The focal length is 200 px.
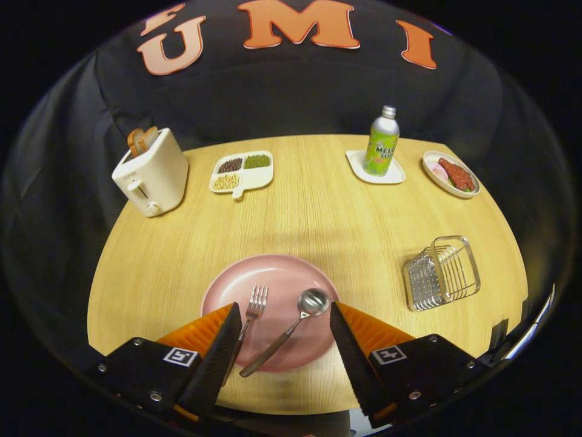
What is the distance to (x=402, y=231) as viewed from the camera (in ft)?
1.142

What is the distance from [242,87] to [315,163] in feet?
1.343

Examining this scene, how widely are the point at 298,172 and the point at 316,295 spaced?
1.143 ft

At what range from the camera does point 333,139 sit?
59.9 centimetres

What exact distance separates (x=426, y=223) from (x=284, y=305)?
33.9 cm

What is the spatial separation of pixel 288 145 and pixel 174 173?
0.352 metres

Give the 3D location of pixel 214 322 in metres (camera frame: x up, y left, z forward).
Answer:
(-0.076, 0.049, 0.104)

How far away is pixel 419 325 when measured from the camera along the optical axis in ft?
0.746

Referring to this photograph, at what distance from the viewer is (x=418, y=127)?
58.6cm

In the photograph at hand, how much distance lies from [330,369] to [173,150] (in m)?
0.631

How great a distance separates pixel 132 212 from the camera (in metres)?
0.462

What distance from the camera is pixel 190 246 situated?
0.371 meters

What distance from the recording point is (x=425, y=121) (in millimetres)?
551

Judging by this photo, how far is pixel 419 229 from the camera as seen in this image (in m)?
0.345

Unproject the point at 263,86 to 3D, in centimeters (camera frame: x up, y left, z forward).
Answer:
(50.3, 8.6, 51.3)

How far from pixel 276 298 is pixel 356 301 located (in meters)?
0.127

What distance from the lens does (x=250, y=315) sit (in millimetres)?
263

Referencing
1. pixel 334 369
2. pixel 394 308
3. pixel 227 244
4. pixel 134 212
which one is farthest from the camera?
pixel 134 212

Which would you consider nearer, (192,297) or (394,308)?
(394,308)

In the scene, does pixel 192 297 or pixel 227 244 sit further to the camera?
pixel 227 244

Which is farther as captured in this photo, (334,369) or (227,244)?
(227,244)

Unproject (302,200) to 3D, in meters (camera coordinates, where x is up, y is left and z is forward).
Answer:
(0.044, -0.024, 0.424)

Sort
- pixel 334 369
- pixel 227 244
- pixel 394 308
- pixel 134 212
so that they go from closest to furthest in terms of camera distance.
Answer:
pixel 334 369 → pixel 394 308 → pixel 227 244 → pixel 134 212
